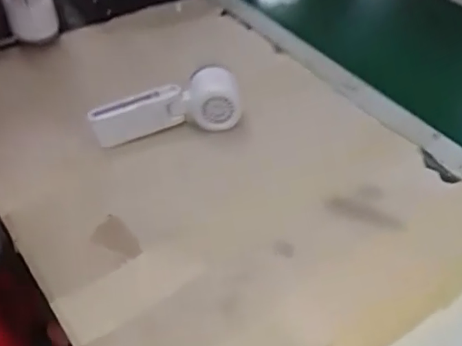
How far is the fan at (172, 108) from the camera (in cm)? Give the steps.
Endpoints: (87, 116), (240, 94)
Real span ~ 17.5 cm
Apparent span = sqrt((240 - 87)**2 + (116 - 94)**2) = 155 px
Focal length ~ 510 px
Distance from the camera = focal length * real span / apparent span = 510 * 17.5 / 155 = 57.6 cm
